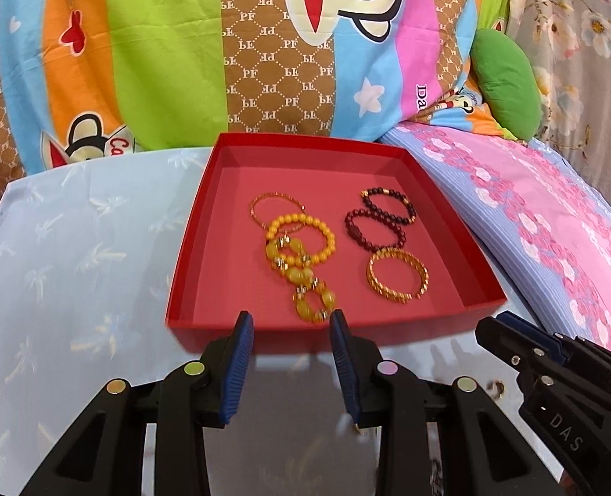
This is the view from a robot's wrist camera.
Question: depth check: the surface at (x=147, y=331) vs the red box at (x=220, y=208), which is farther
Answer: red box at (x=220, y=208)

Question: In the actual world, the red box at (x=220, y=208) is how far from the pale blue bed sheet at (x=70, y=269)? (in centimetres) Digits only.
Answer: 17.0

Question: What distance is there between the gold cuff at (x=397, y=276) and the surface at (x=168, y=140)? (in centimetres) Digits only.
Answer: 31.7

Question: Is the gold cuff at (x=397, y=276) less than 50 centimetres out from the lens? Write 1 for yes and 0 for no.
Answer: 1

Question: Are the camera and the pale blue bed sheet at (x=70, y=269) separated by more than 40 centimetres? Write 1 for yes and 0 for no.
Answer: 0

